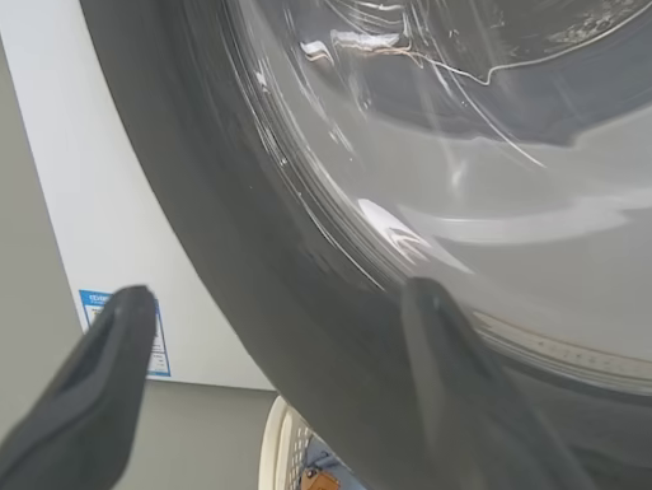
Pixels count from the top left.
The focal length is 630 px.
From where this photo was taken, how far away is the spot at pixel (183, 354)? approximately 52.6 centimetres
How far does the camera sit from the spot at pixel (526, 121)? approximately 39.7 centimetres
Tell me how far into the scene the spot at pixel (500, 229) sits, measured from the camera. approximately 42.8 centimetres
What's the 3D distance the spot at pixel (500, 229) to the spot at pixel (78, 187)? approximately 28.2 centimetres
